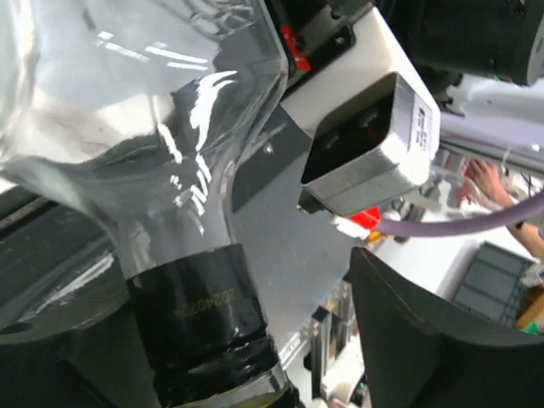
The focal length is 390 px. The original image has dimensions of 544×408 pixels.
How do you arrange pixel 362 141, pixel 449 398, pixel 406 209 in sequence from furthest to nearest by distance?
pixel 406 209 > pixel 362 141 > pixel 449 398

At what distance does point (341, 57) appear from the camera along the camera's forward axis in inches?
5.90

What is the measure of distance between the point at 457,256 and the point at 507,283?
13.79 inches

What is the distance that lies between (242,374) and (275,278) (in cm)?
48.9

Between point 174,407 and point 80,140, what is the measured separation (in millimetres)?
60

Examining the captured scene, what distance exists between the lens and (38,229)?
0.26 meters

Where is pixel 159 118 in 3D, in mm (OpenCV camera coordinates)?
(-25, -19, 87)

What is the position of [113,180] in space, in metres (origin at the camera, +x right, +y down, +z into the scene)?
(-0.035, -0.005, 0.088)

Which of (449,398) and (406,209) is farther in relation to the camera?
(406,209)

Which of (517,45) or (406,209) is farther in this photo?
(406,209)

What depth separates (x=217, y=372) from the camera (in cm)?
8.1

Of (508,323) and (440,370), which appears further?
(508,323)

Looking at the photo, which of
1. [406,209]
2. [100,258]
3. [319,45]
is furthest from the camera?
[406,209]

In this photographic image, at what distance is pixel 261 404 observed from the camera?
0.08 m

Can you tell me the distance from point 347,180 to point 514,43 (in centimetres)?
10.1

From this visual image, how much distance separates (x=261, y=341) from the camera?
3.49 inches

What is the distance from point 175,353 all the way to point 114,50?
66 mm

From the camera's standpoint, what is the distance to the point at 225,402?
3.17 inches

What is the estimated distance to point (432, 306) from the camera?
0.09 meters

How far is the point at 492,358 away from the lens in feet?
0.16

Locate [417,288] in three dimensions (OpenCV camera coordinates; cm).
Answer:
(3.7, 2.2, 10.0)

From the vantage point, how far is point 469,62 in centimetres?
17.9
